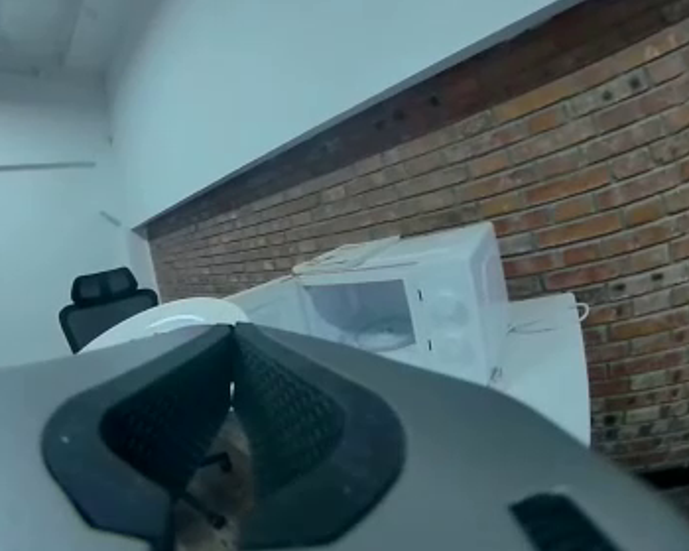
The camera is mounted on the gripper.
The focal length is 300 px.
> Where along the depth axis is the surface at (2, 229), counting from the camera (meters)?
Roughly 1.44 meters from the viewpoint.
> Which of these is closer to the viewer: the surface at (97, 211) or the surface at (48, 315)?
The surface at (48, 315), by the look of it.
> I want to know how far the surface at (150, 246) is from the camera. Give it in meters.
It's 2.37 meters away.
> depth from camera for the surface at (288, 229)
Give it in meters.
Maybe 1.32 meters.
